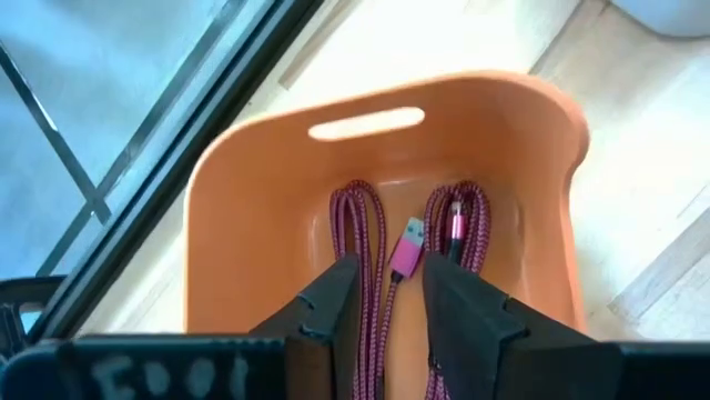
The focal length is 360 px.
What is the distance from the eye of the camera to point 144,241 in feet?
0.88

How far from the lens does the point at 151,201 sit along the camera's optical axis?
0.839 feet

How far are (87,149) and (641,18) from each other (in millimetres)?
1948

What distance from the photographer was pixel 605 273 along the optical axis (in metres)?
0.16

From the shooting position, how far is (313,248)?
0.703ft

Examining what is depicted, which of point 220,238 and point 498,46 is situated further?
point 498,46

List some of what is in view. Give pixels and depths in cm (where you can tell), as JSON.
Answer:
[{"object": "orange bin", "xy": [245, 232], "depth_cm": 17.4}, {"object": "pink cable", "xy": [361, 222]}]

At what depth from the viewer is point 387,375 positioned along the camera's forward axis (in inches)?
7.51

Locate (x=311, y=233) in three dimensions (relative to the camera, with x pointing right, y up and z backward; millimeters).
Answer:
(-28, -17, -215)

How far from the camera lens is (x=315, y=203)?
0.21 m

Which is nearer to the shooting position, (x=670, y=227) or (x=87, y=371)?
(x=87, y=371)

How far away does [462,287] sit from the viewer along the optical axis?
0.261ft

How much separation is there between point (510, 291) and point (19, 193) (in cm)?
225.7

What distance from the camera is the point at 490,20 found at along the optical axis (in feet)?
0.66

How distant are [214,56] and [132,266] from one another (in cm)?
133.2

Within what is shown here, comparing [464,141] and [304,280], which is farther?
[304,280]

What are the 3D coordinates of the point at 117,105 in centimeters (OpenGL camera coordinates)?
(-104.7, 43.8, -154.7)

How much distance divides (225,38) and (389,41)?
1385mm
